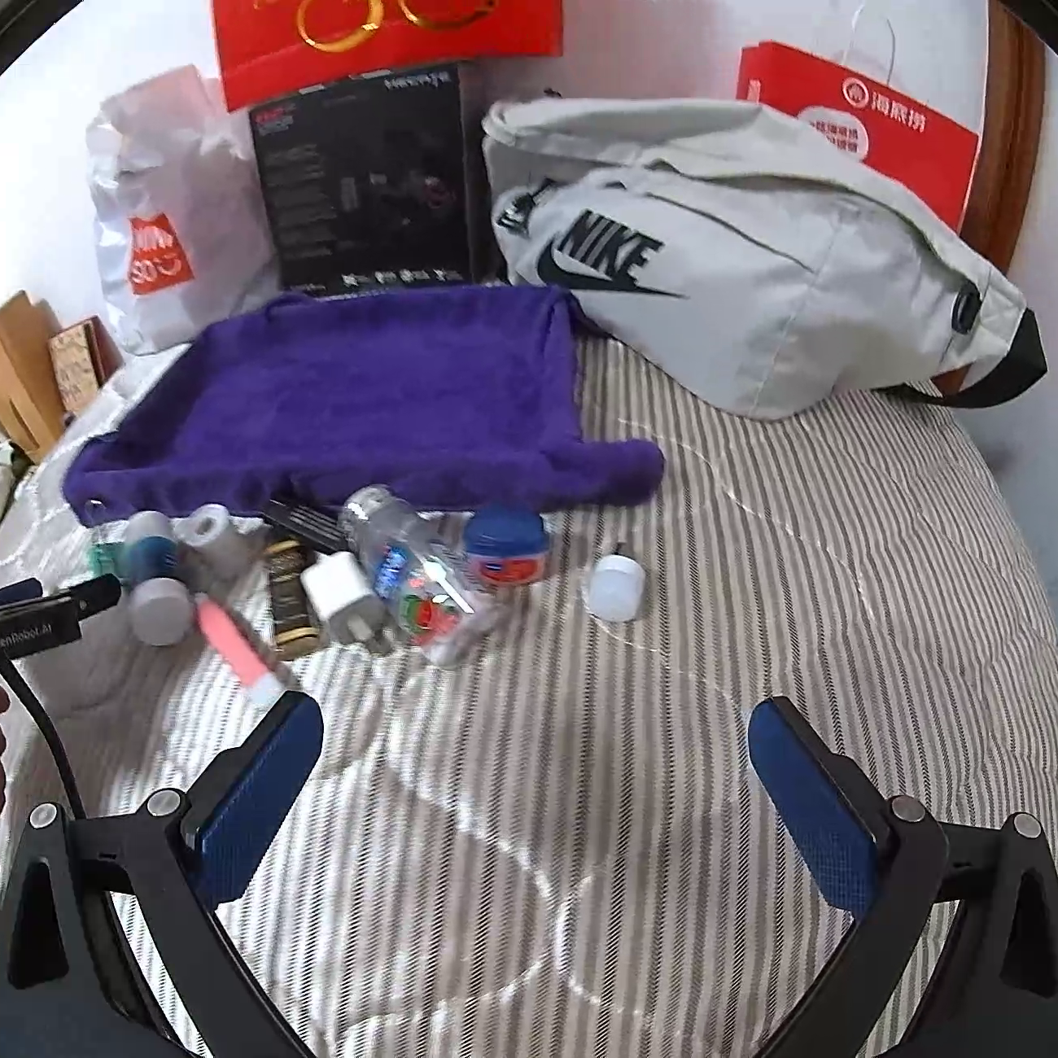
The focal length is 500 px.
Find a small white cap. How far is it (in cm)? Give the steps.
Position in the image: (614, 588)
Edges: (607, 620), (622, 555)
Span in pixels = √((622 − 607)² + (620 − 555)²) = 67 px
Physical span ≈ 2.9 cm
Distance = focal length × physical span ÷ span in pixels = 500 × 2.9 ÷ 67 = 21.6 cm
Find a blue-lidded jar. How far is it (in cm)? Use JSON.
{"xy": [507, 548], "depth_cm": 20.9}
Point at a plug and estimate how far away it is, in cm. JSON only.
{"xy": [343, 598], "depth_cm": 19.8}
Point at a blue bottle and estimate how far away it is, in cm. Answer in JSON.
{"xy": [152, 582], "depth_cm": 19.3}
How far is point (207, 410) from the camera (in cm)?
32.6
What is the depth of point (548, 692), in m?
0.199
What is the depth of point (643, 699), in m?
0.196
